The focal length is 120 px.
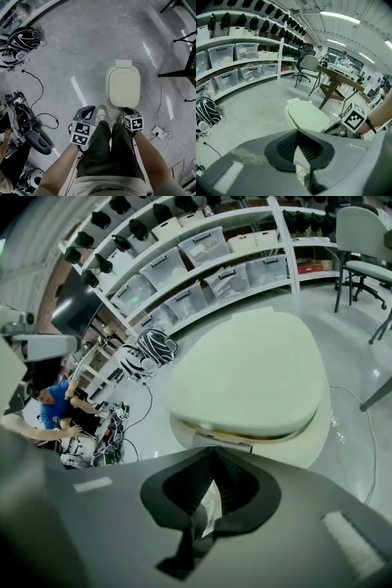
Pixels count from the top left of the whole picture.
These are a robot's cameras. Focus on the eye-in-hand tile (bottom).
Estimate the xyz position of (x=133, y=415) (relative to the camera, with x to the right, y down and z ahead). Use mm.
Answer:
(-634, 230, 1102)

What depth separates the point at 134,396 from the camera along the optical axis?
50.93 inches

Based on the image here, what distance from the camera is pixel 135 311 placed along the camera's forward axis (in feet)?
3.636

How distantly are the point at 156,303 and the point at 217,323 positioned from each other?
28.83 inches

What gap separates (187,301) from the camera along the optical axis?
3.386 feet

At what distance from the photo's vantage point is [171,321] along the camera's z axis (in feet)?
4.171

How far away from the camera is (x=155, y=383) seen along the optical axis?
3.812ft

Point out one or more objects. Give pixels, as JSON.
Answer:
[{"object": "bin", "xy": [253, 375]}]

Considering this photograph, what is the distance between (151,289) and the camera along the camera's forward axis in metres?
0.992

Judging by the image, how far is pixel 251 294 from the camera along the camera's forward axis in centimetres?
90.2

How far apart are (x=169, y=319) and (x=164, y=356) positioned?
1.644 ft

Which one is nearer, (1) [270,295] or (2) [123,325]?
(1) [270,295]

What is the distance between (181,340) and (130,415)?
1037 millimetres

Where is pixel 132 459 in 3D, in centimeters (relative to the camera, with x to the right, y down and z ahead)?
(-52.4, 52.7, 81.4)

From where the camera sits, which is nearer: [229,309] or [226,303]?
[226,303]

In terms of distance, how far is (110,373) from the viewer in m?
2.651

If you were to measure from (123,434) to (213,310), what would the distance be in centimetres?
157.0

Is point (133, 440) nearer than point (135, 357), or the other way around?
point (133, 440)
